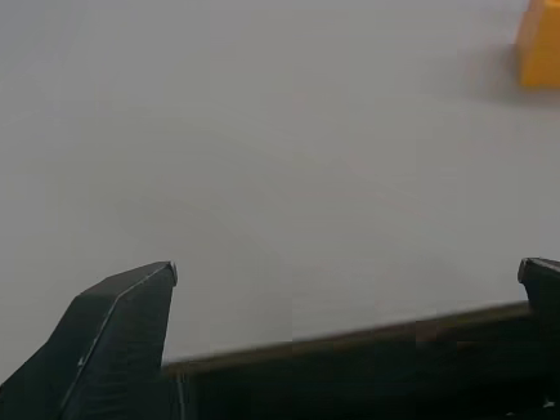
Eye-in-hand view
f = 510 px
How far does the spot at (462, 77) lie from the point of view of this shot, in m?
about 0.188 metres
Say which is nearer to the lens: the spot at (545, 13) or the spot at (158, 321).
the spot at (158, 321)
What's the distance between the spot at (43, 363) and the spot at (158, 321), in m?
about 0.031 metres
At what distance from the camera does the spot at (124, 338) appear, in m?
about 0.073 metres
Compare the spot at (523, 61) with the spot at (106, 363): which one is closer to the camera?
the spot at (106, 363)
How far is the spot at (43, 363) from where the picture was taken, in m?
about 0.062 metres
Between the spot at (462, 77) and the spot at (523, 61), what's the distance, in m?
about 0.021 metres
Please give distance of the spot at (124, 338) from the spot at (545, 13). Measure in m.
about 0.164 metres
